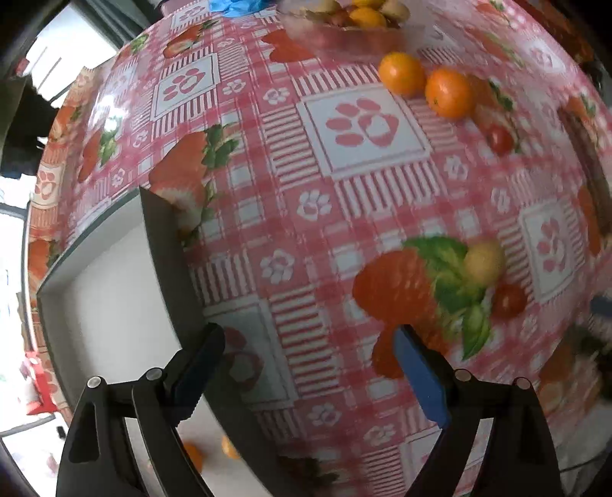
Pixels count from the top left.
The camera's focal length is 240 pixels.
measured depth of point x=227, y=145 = 0.152 meters
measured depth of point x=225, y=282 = 0.138 meters
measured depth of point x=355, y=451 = 0.116 meters
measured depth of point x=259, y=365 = 0.129 meters
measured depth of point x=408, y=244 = 0.134 meters
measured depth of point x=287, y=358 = 0.129 meters
